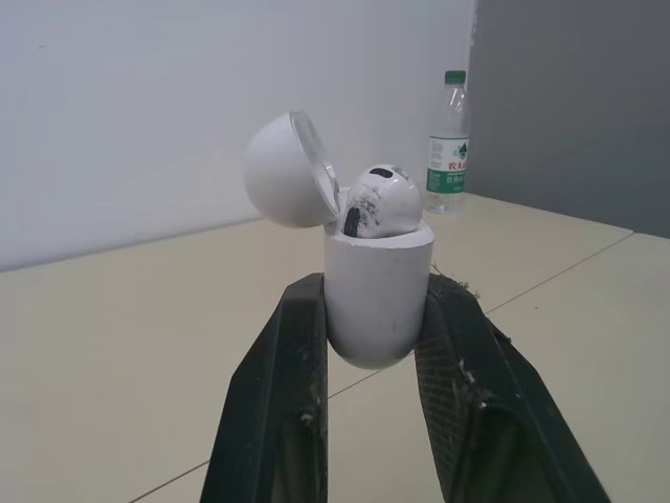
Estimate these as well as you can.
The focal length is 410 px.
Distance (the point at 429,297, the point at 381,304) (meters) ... 0.01
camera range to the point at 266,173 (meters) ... 0.07
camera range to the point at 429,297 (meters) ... 0.08
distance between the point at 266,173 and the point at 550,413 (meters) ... 0.06
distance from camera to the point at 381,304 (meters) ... 0.08
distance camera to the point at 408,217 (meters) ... 0.08
